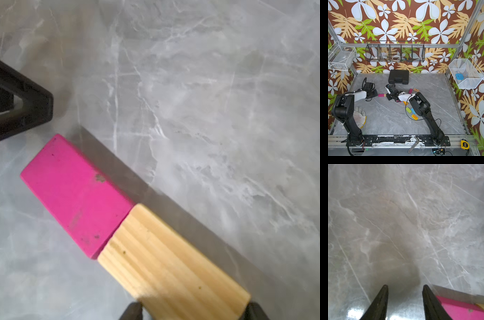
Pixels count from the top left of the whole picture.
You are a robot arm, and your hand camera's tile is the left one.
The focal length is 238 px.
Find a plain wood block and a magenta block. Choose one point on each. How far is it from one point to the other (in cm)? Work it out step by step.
Plain wood block: at (175, 277), depth ≈ 9.3 cm
Magenta block: at (76, 193), depth ≈ 11.2 cm
Offset in the image plane ≈ 5.6 cm
Depth offset = 11.2 - 9.3 = 1.9 cm
Total distance = √(offset in the image plane² + depth offset²) = √(5.6² + 1.9²) = 5.9 cm
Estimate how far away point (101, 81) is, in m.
0.150
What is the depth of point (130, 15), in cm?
16.2
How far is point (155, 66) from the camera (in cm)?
14.6
